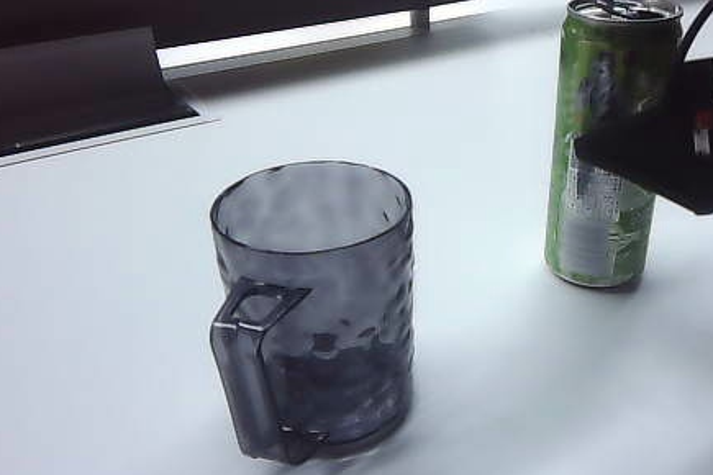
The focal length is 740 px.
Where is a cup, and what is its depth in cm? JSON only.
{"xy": [312, 310], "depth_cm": 25.6}
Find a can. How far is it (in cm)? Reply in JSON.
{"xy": [600, 231], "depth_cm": 38.0}
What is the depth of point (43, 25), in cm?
62.5
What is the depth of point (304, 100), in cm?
65.6
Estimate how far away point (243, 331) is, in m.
0.24
